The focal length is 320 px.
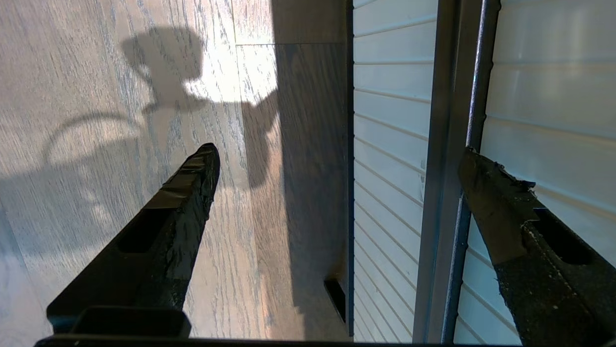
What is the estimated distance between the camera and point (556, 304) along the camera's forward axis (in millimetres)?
72

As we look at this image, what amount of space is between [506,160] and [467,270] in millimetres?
62

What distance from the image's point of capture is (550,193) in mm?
112

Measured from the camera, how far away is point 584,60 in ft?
0.313

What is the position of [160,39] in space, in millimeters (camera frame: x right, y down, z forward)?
(-153, -139, 332)

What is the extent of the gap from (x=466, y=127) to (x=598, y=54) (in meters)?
0.051

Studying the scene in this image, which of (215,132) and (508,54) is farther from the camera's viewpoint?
(215,132)

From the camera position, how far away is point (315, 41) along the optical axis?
374mm

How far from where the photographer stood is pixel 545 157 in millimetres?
112

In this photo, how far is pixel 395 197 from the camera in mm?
227

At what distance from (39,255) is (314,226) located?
325 millimetres

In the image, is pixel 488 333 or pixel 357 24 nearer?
pixel 488 333

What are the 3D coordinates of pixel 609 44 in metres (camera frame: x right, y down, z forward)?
(0.085, -0.036, 0.089)

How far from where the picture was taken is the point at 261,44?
359 millimetres

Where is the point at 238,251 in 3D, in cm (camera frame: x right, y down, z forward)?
(-9.2, 10.3, 42.5)

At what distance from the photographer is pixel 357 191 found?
0.301 m

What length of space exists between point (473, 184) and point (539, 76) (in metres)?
0.043

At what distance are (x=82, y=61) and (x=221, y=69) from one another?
13.4 cm

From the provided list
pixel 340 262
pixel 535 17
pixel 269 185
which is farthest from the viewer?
pixel 340 262

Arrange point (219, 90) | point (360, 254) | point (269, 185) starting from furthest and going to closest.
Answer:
point (269, 185) → point (219, 90) → point (360, 254)

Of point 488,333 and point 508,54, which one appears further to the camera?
point 488,333

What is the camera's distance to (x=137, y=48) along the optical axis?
0.329 meters
